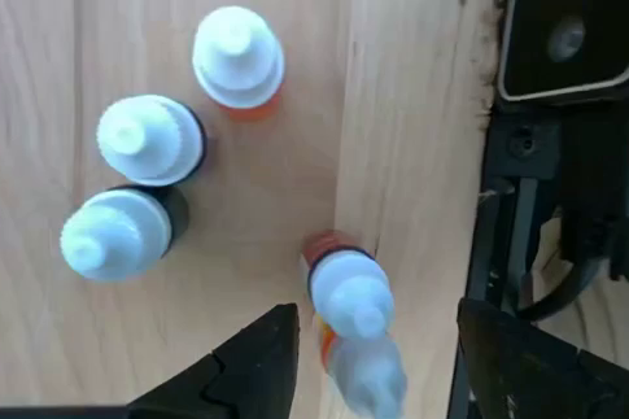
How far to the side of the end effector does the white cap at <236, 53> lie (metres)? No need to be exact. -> left: 0.03
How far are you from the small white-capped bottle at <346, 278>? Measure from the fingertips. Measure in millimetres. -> 26
